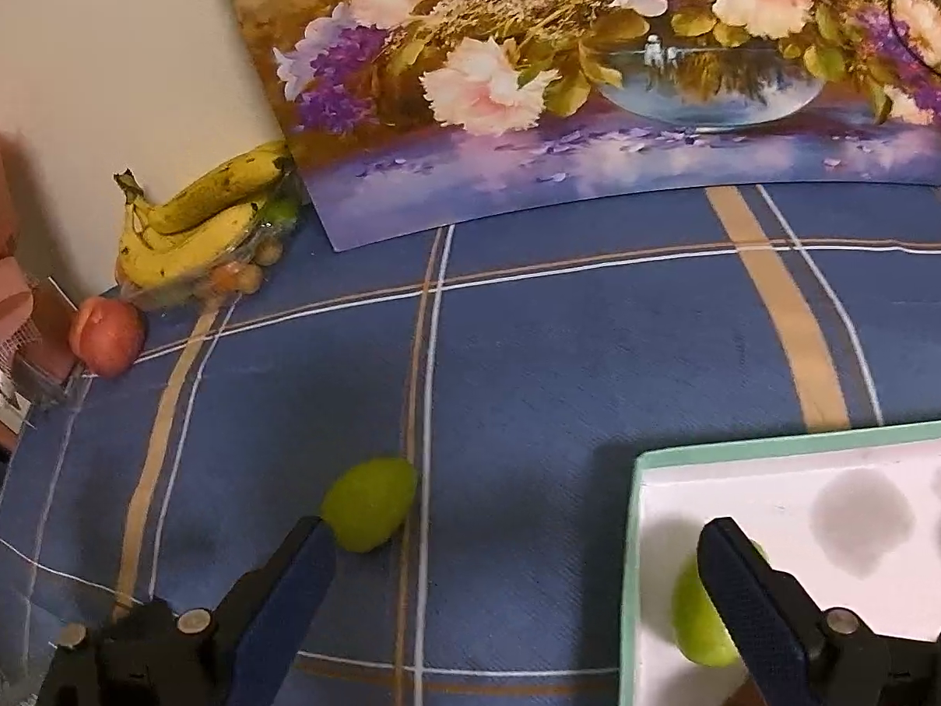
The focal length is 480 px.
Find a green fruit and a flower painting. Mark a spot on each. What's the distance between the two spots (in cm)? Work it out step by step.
Green fruit: at (366, 503), depth ≈ 20.2 cm
Flower painting: at (469, 36), depth ≈ 24.0 cm
Offset across the image ≈ 27.6 cm
Depth offset = 24.0 − 20.2 = 3.8 cm
Total distance = √(offset across the image² + depth offset²) = √(27.6² + 3.8²) = 27.9 cm
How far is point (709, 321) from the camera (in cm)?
24.1
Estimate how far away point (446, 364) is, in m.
0.266
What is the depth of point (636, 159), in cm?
29.7
